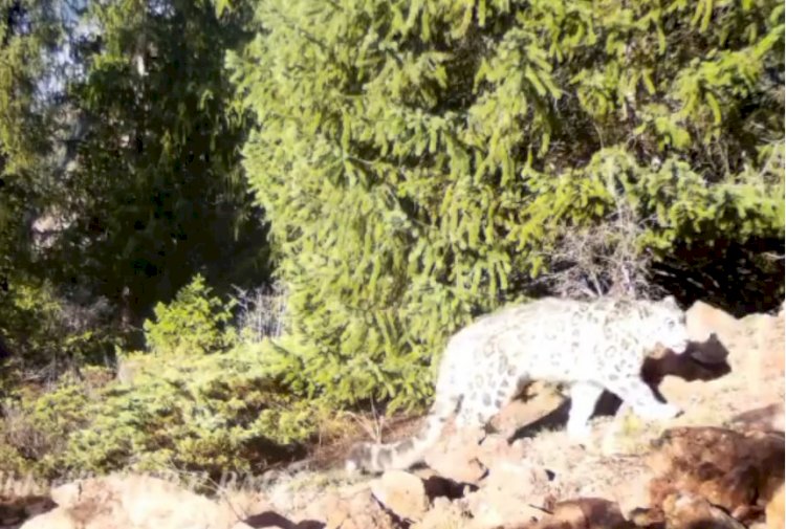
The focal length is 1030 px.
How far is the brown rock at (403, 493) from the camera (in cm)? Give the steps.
Edge pixels: (373, 495), (427, 495)
Actual span: about 29.8 cm
Span in pixels = 427 - 373 = 54 px
Depth = focal length * actual span / span in pixels = 1030 * 29.8 / 54 = 568.4 cm
